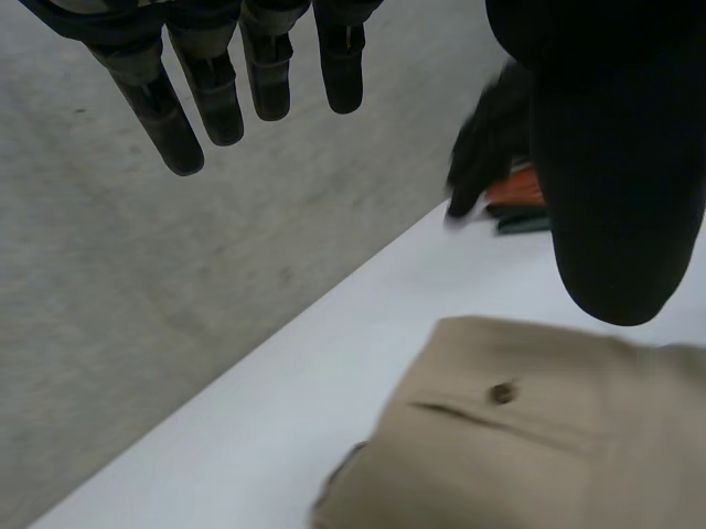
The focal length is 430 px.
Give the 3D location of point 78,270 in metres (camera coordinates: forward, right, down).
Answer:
(0.578, -0.370, 0.003)

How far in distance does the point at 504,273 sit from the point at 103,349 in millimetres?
544

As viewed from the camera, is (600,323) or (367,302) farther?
(367,302)

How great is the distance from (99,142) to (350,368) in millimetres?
461

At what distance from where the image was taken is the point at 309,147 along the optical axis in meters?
0.779

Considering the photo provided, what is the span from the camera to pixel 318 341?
2.021ft

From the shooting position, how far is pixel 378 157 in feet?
2.852

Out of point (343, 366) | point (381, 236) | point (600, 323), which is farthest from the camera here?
point (381, 236)

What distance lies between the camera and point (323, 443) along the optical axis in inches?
15.82

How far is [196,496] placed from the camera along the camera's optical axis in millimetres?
425

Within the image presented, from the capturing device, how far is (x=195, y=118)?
66.4 centimetres

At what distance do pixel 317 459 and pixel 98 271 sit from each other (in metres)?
0.413

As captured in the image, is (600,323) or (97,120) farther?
(97,120)

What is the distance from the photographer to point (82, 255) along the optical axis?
1.903 ft

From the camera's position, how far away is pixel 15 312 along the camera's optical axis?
0.540 metres

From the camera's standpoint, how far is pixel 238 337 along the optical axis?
703 millimetres

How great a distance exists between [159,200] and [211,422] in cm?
32.7

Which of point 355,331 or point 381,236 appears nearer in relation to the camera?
point 355,331

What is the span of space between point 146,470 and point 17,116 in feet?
1.546

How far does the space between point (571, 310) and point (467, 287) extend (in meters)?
0.155

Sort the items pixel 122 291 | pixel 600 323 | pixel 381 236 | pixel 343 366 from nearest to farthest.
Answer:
pixel 600 323
pixel 343 366
pixel 122 291
pixel 381 236

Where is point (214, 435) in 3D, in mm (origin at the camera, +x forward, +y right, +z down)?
(516, -167, 201)

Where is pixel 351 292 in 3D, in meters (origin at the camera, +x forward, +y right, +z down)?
(0.729, -0.005, 0.041)
